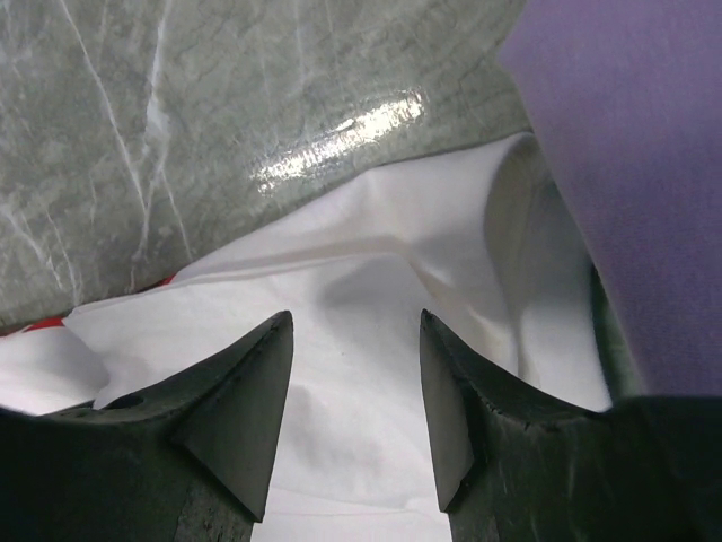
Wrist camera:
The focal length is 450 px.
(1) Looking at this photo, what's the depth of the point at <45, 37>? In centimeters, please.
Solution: 20.1 cm
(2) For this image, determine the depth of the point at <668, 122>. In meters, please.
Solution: 0.074 m
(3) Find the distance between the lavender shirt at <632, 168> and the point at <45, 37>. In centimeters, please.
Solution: 24.7 cm
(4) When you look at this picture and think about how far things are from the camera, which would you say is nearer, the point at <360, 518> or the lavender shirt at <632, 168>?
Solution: The lavender shirt at <632, 168>
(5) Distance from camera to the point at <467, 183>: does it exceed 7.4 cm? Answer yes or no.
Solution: Yes
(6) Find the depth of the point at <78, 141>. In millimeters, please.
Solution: 219 mm
